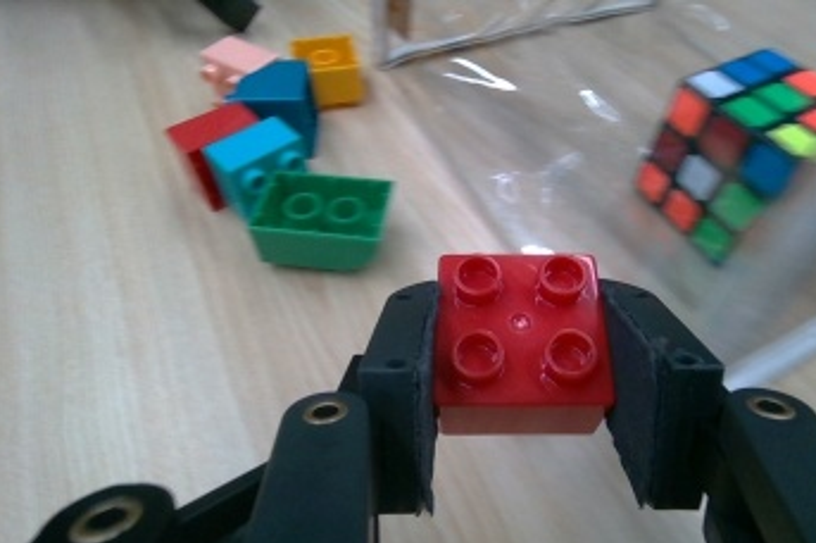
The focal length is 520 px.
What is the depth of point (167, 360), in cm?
17.7
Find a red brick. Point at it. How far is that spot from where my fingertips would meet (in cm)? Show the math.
Where the fingertips would meet: pixel (516, 316), depth ≈ 11.2 cm
Red brick: pixel (519, 346), depth ≈ 9.5 cm
Forward = object depth − fingertip depth = 9.5 − 11.2 = -1.7 cm
Right of the fingertips ≈ -0.1 cm
Down from the fingertips ≈ 0.4 cm
Distance = √(forward² + right² + down²) = √((-1.7)² + (-0.1)² + 0.4²) = 1.7 cm
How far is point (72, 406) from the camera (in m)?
0.17
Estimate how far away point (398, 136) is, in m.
0.26
